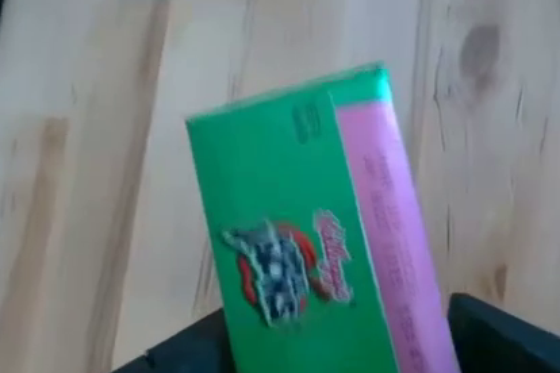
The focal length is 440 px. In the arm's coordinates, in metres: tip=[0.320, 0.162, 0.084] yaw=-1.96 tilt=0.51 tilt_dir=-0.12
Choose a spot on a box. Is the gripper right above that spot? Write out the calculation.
Box: pixel (341, 333)
Where the gripper would land: (351, 311)
Gap right in the image ≈ -0.001 m
Gap up in the image ≈ -0.003 m
Image right, in the arm's axes = (cos(yaw), sin(yaw)) = (cos(-1.96), sin(-1.96)) = (-0.379, -0.925)
Image up, in the arm's axes = (-sin(yaw), cos(yaw)) = (0.925, -0.379)
Move = gap right × image right + gap up × image up = -0.001 × (-0.379, -0.925) + (-0.003) × (0.925, -0.379) = (-0.002, 0.002) m
Goal = tip + move = (0.320, 0.162) + (-0.002, 0.002) = (0.318, 0.164) m
Distance to move = √((-0.002)² + 0.002²) = 0.003 m
Lined up (within 0.02 m)? 0.003 < 0.02, so yes
